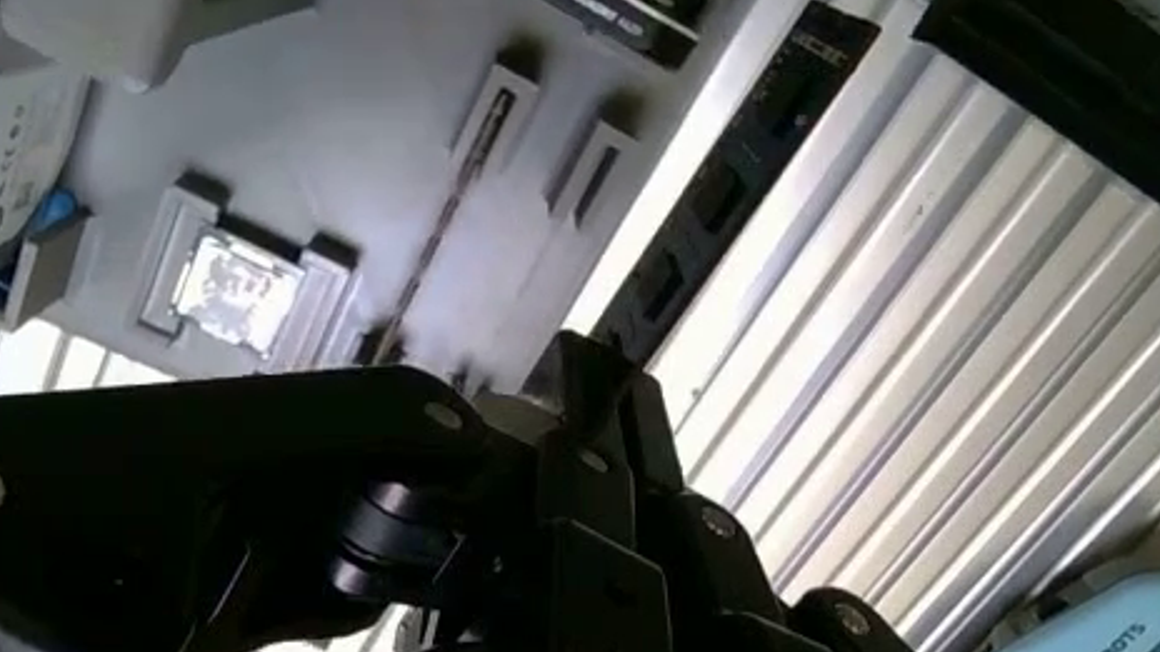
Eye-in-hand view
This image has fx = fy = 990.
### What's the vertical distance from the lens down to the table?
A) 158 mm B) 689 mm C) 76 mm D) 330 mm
D) 330 mm

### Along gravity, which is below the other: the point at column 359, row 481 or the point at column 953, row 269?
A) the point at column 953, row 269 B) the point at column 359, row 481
A) the point at column 953, row 269

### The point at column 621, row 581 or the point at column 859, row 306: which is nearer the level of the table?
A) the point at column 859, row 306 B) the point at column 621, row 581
A) the point at column 859, row 306

